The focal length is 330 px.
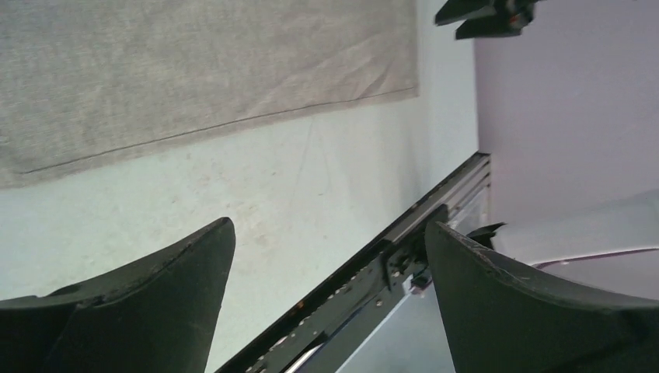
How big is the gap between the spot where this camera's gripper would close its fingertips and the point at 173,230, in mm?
203

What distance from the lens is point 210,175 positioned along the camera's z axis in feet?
1.025

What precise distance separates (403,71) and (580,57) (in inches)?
13.49

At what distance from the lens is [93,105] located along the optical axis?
0.242 meters

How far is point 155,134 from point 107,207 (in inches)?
2.68

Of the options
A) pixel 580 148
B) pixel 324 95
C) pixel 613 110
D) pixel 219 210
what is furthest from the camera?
pixel 580 148

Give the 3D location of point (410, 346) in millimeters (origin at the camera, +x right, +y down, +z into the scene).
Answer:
(154, 307, 642)

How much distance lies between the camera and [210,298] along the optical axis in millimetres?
121

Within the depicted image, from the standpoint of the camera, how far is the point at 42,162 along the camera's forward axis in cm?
22.7

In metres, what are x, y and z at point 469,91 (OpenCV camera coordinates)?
(0.271, -0.189, 0.651)

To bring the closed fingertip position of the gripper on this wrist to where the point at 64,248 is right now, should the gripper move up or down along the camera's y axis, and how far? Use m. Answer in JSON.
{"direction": "down", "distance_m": 0.027}

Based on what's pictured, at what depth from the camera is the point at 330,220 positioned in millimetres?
435

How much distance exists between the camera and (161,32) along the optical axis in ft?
0.868

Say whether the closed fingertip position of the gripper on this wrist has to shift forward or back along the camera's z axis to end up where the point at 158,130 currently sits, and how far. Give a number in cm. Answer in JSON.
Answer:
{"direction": "forward", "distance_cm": 12.6}

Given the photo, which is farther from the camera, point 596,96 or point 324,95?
point 596,96

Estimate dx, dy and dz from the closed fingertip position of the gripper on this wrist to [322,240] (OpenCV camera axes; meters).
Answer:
(-0.010, 0.050, 0.281)

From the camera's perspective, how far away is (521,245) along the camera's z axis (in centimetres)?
44.9

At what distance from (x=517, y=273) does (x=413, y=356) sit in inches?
25.94

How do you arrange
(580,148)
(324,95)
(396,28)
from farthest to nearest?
(580,148) > (396,28) > (324,95)

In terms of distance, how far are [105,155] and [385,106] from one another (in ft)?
1.142

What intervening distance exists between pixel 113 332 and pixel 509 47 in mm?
759

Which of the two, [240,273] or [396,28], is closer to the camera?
[240,273]

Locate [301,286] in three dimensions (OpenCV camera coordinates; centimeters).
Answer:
(-3.8, 12.3, 41.7)

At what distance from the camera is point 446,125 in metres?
0.610

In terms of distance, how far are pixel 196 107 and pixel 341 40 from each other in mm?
198

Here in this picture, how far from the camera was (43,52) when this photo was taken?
0.219 m

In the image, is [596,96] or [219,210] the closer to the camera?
[219,210]
